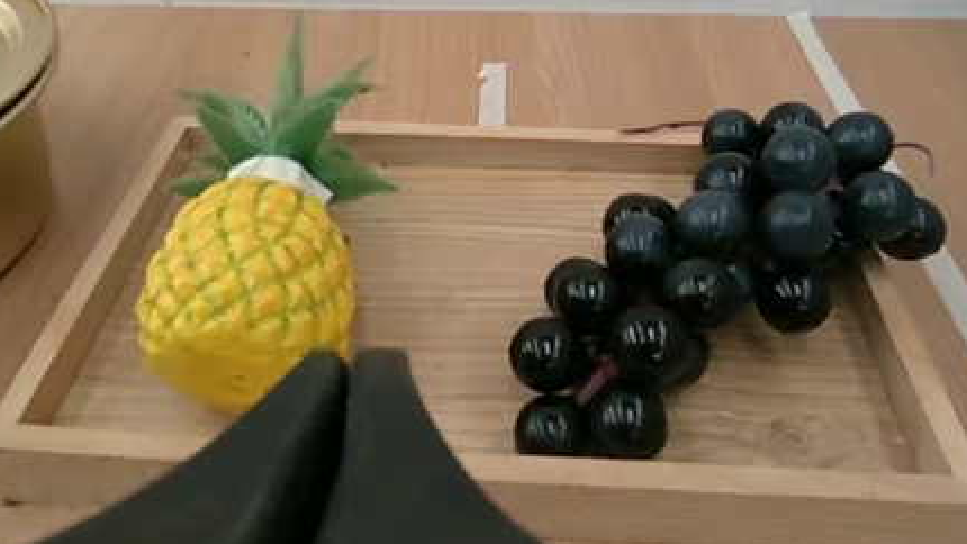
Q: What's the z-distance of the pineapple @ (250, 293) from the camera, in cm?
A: About 22.3 centimetres.
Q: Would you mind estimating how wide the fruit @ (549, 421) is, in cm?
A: It measures about 1.8 centimetres.
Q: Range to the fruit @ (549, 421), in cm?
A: Looks like 23.4 centimetres.
